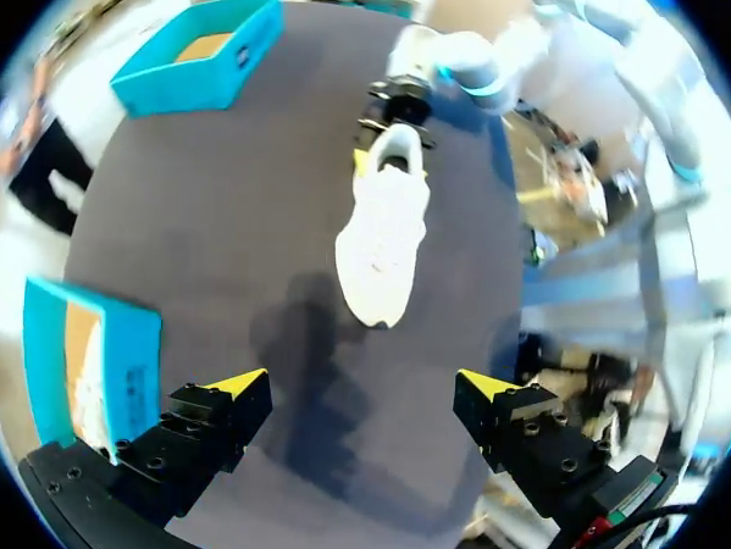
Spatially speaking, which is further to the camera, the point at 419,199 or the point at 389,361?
the point at 389,361

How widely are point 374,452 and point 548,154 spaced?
2584mm

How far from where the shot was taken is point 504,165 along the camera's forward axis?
0.508 meters

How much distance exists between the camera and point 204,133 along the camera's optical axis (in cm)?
36.9

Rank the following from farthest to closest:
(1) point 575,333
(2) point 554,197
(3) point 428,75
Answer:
(2) point 554,197 > (1) point 575,333 > (3) point 428,75

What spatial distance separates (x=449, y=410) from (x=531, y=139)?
235.1 cm

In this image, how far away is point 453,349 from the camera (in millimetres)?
407

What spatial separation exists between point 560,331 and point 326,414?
28.96 inches

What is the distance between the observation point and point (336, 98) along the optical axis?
439 millimetres

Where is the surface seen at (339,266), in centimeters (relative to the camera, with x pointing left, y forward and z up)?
(3.7, 37.0, 1.1)

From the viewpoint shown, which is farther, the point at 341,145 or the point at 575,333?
the point at 575,333

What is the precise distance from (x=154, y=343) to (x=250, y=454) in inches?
9.12

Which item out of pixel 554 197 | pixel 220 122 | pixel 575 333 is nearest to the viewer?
pixel 220 122

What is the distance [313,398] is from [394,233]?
26.3 cm

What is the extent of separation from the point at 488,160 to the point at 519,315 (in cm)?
34.5

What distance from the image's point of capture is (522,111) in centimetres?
172.4

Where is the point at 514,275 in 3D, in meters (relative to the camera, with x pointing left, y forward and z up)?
(-0.300, 0.460, -0.001)

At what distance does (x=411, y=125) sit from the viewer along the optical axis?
0.358m

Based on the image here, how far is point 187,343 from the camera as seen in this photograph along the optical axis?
0.316 meters

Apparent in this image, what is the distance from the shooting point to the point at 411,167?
353 millimetres

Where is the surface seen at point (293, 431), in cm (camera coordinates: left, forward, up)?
(11.0, 33.2, -24.0)

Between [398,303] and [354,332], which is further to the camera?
[354,332]

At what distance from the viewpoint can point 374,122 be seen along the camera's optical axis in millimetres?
370
